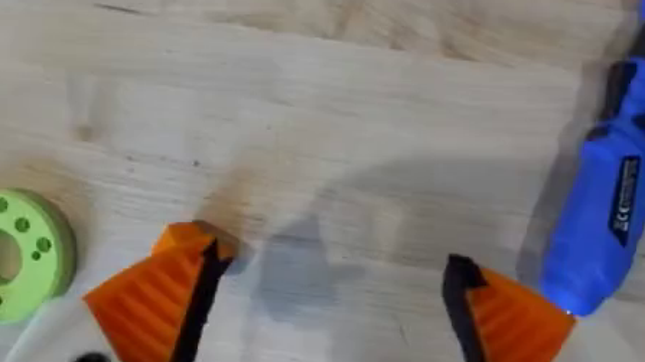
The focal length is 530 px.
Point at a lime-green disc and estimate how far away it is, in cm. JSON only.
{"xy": [9, 217], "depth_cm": 34.2}
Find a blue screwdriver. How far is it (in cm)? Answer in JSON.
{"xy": [628, 157], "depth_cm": 30.0}
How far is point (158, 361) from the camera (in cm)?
15.9
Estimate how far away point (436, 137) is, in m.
0.345
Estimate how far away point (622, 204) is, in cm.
30.0
